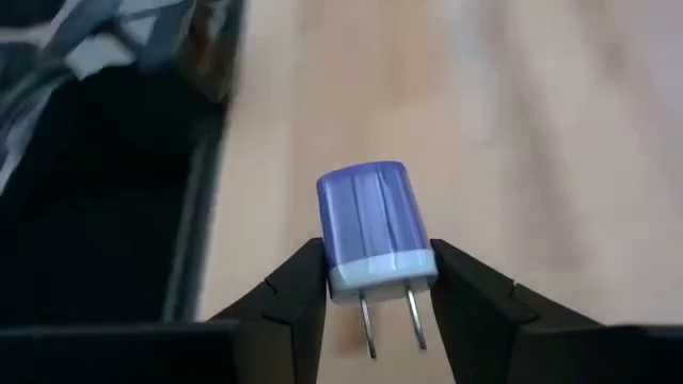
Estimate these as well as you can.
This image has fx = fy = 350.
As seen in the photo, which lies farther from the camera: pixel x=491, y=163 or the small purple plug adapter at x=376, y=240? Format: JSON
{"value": "pixel x=491, y=163"}

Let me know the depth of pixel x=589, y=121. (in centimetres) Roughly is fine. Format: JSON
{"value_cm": 18}

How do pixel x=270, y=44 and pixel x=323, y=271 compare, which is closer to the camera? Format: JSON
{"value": "pixel x=323, y=271"}

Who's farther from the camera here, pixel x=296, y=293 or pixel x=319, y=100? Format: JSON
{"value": "pixel x=319, y=100"}

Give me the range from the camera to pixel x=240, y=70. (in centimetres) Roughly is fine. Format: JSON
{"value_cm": 26}

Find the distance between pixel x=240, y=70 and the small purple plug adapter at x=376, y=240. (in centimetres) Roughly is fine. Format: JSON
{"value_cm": 21}

